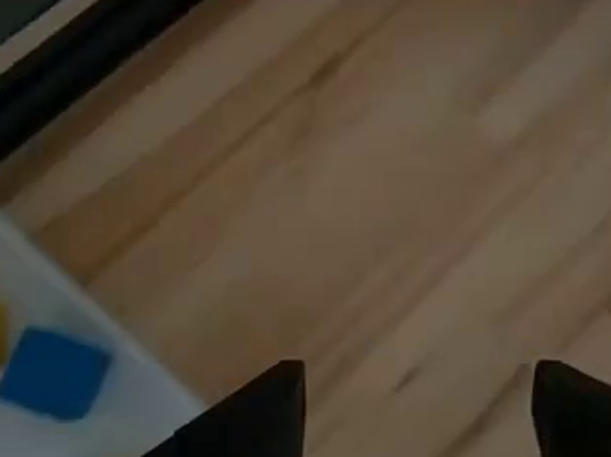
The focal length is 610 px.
Input: How wide do my fingers need to spread to hold the block at (55, 373) in centimeters? Answer in JSON.
Output: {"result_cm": 3.7}
Input: Depth reading at the block at (55, 373) in centimeters? Answer in JSON.
Output: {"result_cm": 25.0}
